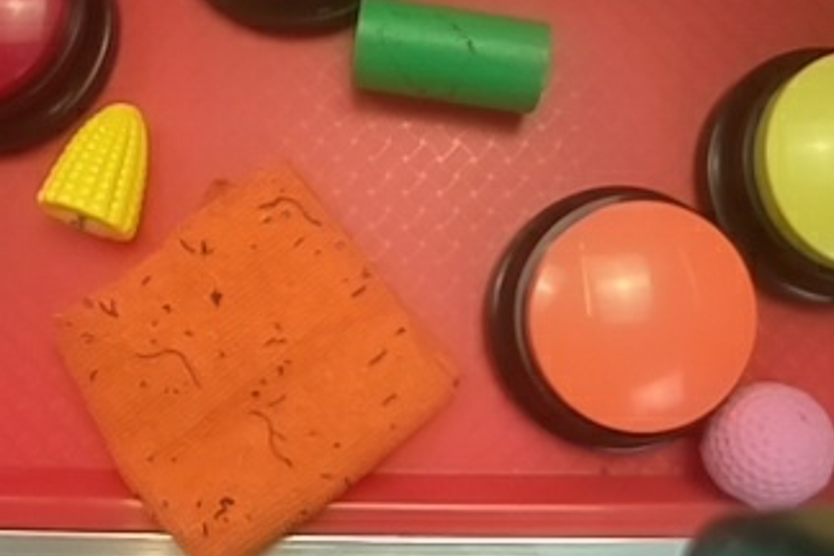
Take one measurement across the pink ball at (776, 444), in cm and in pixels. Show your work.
Actual size ≈ 4.0 cm
Edges: (728, 493), (817, 403)
Apparent size = √((817 - 728)² + (493 - 403)²) = 127 px
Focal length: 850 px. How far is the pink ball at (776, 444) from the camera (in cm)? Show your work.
Distance from the camera = focal length · actual size / apparent size = 850 · 4.0 / 127 = 26.8 cm
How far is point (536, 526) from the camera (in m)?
0.28
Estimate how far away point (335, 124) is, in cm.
28.7
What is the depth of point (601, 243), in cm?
25.5
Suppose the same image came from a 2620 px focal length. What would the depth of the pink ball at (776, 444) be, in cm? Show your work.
Distance from the camera = focal length · actual size / apparent size = 2620 · 4.0 / 127 = 82.5 cm
